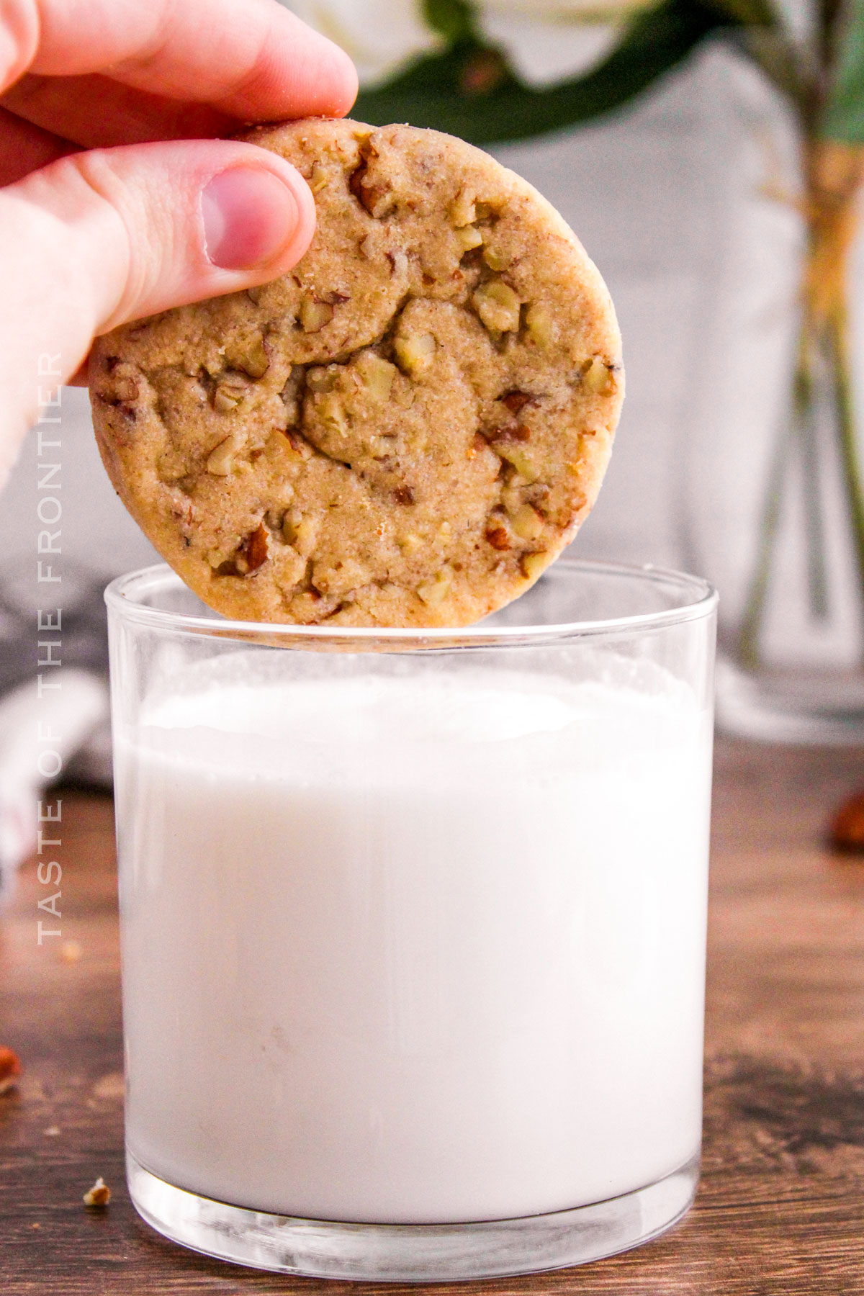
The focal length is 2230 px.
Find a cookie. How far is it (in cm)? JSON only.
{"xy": [374, 395], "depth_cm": 29.8}
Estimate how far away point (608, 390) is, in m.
0.297
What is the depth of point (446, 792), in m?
0.284
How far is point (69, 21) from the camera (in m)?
0.270
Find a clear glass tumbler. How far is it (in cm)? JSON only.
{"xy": [417, 927], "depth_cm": 28.6}
